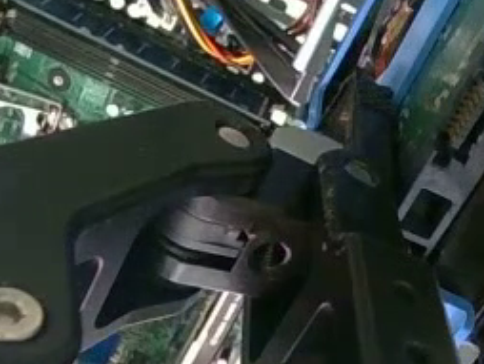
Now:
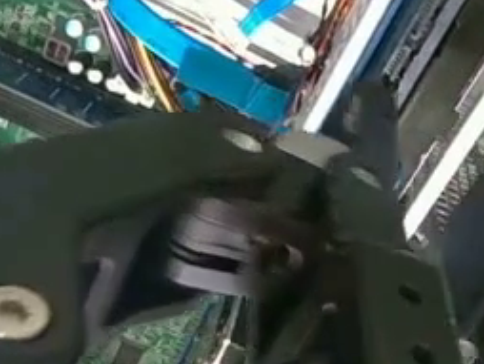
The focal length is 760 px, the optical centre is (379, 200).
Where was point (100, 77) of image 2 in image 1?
[122, 3]
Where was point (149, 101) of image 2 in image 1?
[170, 24]
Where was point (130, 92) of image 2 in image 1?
[152, 14]
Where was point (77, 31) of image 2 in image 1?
out of view
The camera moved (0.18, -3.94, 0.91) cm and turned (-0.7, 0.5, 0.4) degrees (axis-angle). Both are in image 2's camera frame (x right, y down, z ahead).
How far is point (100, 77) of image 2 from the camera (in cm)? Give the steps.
In image 1: (122, 3)
Lens distortion: small
Corrected for the turn = (122, 3) rotated by (0.7, -0.5, -0.4) degrees = (112, -6)
Shift in y = -6 - 77 = -83 px
Pixels from centre = -6 - 200 = -206 px
Depth = (focal length · move down - pixels from centre · move ahead) / shift = (760 · (-3.94) - (-206) · 0.91) / (-83) = (-2994.4 - (-187.46)) / (-83) = -2806.94 / (-83) = 33.8 cm
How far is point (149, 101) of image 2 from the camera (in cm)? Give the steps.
In image 1: (170, 24)
Lens distortion: small
Corrected for the turn = (170, 24) rotated by (0.7, -0.5, -0.4) degrees = (161, 15)
Shift in y = 15 - 101 = -86 px
Pixels from centre = 15 - 200 = -185 px
Depth = (focal length · move down - pixels from centre · move ahead) / shift = (760 · (-3.94) - (-185) · 0.91) / (-86) = (-2994.4 - (-168.35)) / (-86) = -2826.05 / (-86) = 32.9 cm
